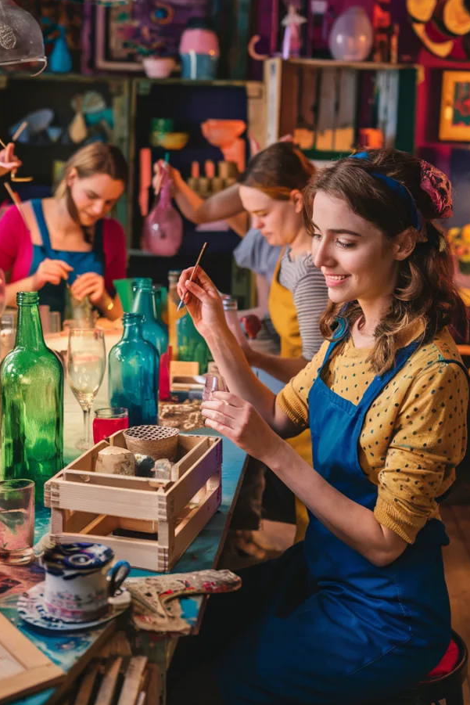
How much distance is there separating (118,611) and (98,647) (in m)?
0.05

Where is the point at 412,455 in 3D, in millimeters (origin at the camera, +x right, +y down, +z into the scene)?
(289, 167, 1326)

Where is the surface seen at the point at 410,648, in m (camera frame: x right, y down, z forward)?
(0.30, 0.50, 1.37)

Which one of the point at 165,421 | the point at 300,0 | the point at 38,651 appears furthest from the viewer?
the point at 300,0

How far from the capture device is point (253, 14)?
16.5 ft

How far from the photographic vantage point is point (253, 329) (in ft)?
9.39

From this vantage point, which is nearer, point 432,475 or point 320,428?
point 432,475

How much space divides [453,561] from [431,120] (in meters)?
2.97

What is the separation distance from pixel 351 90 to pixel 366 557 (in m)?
4.14

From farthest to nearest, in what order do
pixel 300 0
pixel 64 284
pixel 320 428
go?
pixel 300 0 → pixel 64 284 → pixel 320 428

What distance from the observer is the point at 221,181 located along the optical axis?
16.7 feet

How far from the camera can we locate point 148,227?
488 centimetres

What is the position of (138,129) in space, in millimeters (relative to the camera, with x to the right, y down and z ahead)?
(-617, -1418, 5138)

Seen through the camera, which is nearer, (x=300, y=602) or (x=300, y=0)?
(x=300, y=602)

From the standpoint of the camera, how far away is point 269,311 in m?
3.23

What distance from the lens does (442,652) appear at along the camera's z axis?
4.65ft

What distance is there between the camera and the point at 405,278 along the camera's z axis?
1518mm

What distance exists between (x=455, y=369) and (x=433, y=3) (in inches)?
172

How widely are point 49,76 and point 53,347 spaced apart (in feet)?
9.70

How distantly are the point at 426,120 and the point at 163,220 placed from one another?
1.83m

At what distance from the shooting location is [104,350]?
5.83 ft

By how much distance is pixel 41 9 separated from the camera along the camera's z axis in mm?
4934

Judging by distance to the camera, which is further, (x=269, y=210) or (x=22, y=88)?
(x=22, y=88)
